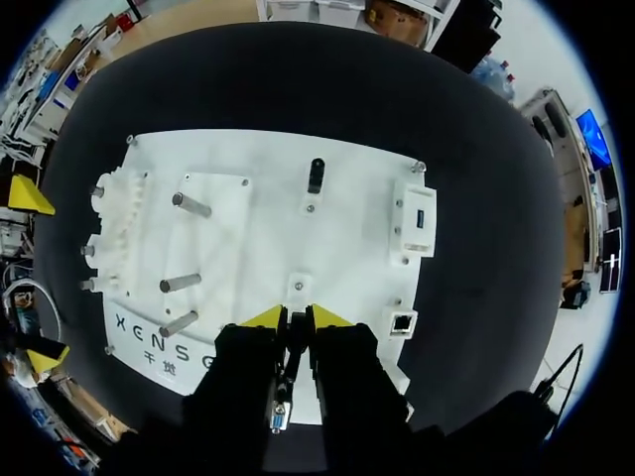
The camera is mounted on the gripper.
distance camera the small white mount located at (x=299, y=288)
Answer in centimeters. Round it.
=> 14 centimeters.
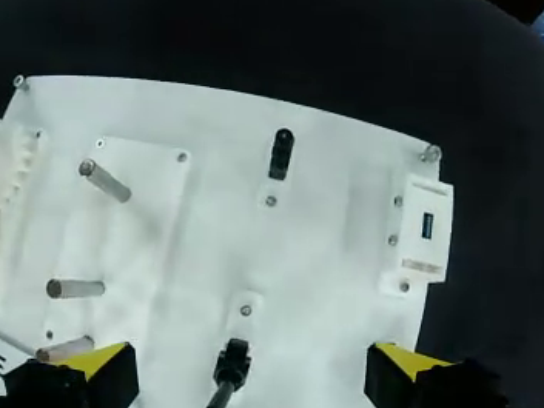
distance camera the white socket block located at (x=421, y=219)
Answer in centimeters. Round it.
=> 14 centimeters.
